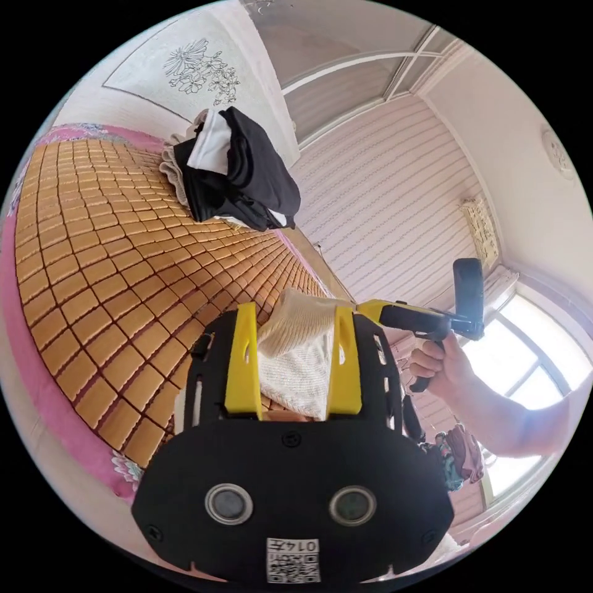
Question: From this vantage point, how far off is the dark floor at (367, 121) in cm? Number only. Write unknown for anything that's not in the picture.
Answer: unknown

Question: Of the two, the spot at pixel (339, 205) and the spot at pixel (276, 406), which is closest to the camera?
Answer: spot at pixel (276, 406)

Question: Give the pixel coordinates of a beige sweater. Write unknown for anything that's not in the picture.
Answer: (295, 364)

